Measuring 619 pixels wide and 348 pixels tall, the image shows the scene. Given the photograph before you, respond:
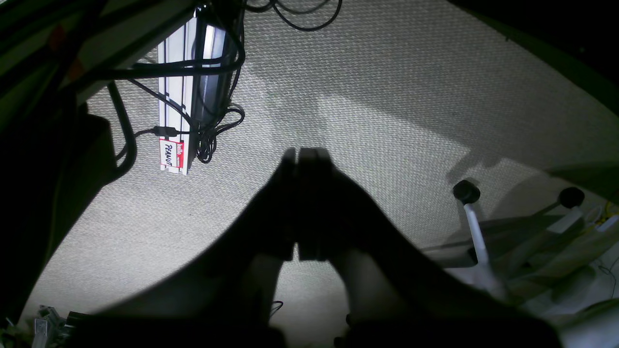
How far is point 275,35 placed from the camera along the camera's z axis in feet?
1.607

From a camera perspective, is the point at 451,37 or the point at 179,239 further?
the point at 179,239

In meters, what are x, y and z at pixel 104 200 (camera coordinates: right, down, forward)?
(-0.546, 0.069, 0.700)

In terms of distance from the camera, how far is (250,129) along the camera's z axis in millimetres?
605

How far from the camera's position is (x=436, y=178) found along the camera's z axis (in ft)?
2.402

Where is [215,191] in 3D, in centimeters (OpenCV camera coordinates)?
(-25.5, 4.6, 71.4)

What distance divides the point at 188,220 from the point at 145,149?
255mm

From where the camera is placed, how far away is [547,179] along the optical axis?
0.762 m

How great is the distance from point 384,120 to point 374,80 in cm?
9.9

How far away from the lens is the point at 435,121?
0.622 metres

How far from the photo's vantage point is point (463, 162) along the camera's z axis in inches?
27.62

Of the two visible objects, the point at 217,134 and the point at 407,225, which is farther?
the point at 407,225

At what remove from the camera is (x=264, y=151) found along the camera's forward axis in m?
0.644

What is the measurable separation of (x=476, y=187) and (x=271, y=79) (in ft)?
2.111

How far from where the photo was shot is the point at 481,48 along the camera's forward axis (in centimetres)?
52.6

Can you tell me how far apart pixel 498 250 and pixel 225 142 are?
893 millimetres
